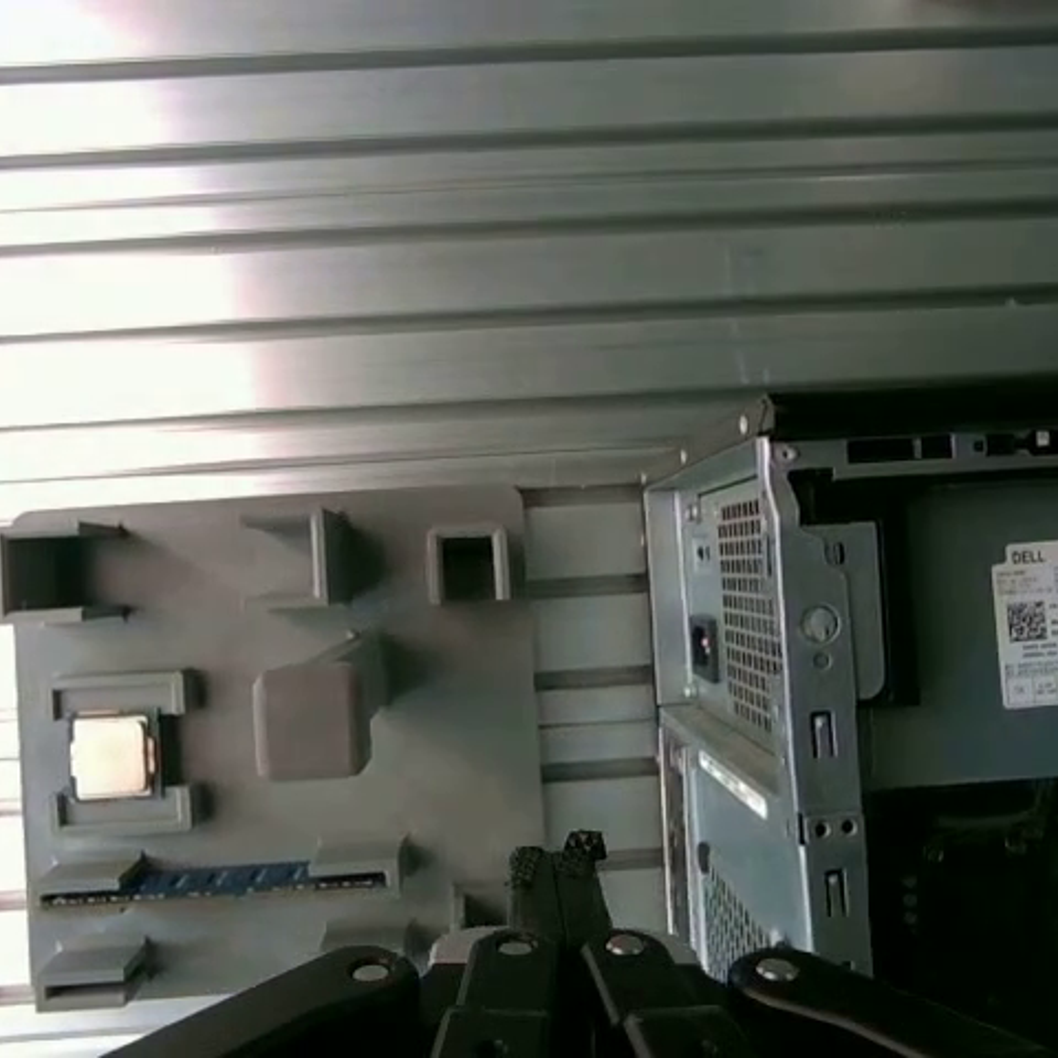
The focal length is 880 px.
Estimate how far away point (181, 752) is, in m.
0.368
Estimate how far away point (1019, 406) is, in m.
0.216
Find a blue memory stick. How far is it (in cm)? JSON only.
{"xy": [219, 880], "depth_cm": 35.4}
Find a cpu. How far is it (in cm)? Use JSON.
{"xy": [113, 757], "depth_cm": 35.4}
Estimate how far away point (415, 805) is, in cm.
37.1
